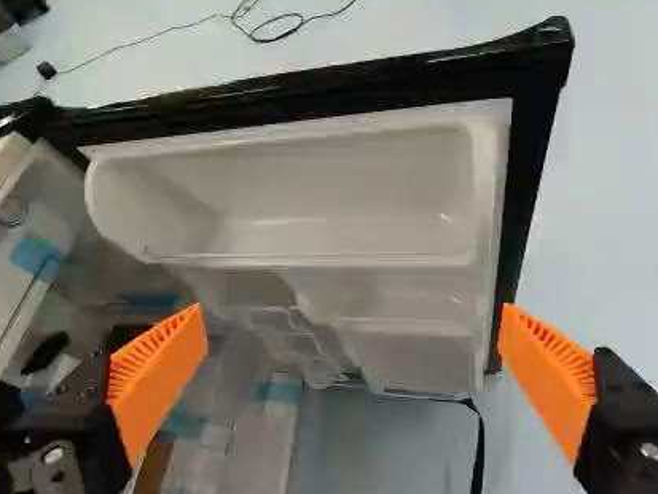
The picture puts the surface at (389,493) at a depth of 81 centimeters.
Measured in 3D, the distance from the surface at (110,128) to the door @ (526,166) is 37 centimeters.
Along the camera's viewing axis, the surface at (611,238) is 95 centimeters out.
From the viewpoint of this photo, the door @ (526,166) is 30 centimeters away.
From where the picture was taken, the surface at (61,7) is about 352 centimeters away.
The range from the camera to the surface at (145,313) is 74 centimeters.
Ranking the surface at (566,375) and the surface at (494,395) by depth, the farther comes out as the surface at (494,395).
